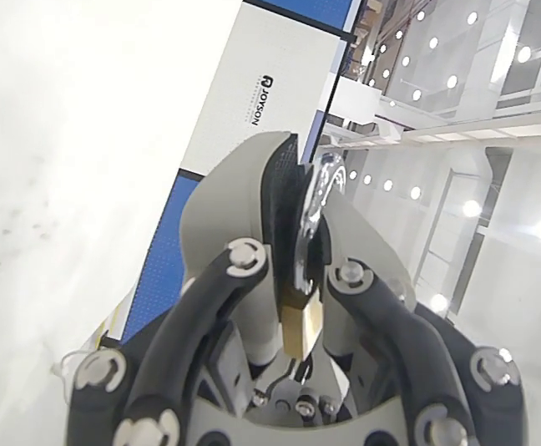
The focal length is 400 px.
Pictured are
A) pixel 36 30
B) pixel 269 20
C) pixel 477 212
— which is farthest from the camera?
pixel 477 212

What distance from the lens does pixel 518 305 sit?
5026 millimetres

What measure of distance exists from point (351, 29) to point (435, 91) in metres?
4.269

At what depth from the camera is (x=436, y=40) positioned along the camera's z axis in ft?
20.812

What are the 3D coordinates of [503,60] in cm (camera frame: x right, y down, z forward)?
(319.2, -220.2, 495.8)

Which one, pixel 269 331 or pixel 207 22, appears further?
pixel 207 22

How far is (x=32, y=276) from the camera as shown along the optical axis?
269 mm

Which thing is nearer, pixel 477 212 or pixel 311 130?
pixel 311 130

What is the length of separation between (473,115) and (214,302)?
20.223ft

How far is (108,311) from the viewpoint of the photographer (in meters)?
0.562

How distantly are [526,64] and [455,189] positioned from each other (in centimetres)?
208.6

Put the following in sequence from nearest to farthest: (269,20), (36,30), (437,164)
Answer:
(36,30) < (269,20) < (437,164)

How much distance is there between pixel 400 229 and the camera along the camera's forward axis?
7.032m

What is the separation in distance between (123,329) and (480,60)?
5566mm

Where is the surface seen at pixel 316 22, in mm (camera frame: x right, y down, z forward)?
(331, -1451, 2745)

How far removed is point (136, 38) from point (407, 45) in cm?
769.4

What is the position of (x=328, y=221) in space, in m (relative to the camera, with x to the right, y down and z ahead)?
(0.017, 0.000, 0.117)

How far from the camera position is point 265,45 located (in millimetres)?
2796

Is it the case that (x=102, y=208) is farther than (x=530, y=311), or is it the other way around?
(x=530, y=311)

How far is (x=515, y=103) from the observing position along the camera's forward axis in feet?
15.935

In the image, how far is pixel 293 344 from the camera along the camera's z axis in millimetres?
133

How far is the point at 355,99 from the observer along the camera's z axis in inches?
247.93

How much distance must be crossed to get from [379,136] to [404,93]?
2.956 feet
